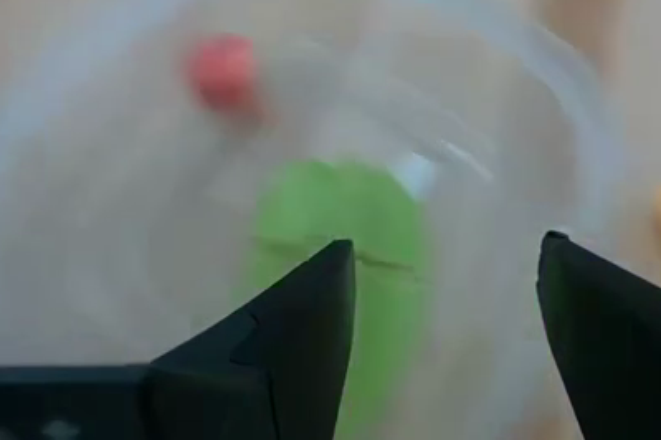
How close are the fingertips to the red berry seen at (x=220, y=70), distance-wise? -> Roughly 0.122 meters.
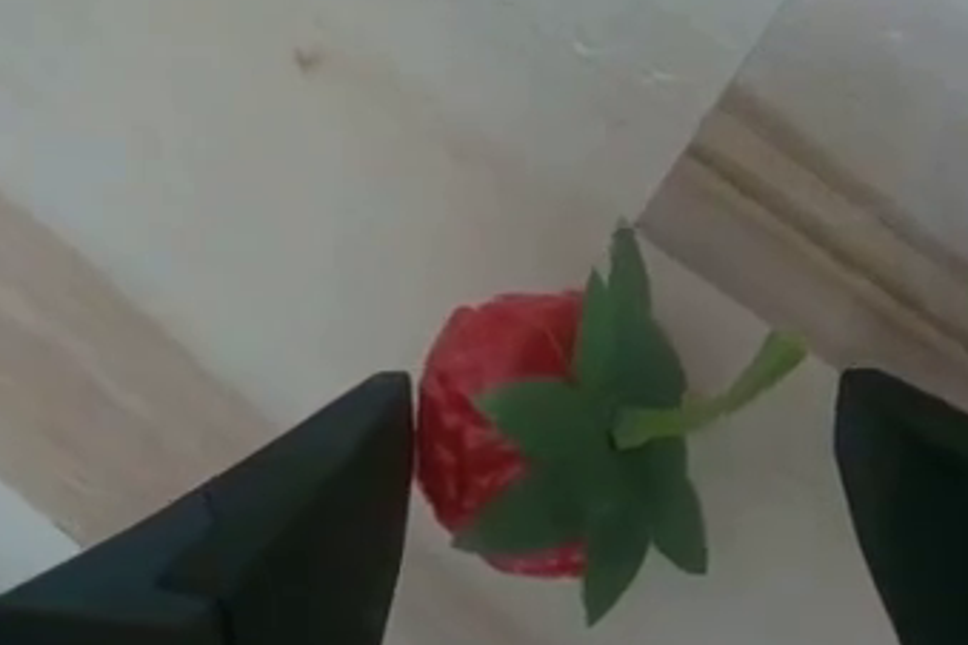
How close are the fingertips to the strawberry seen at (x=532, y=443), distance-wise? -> Roughly 0.015 meters.
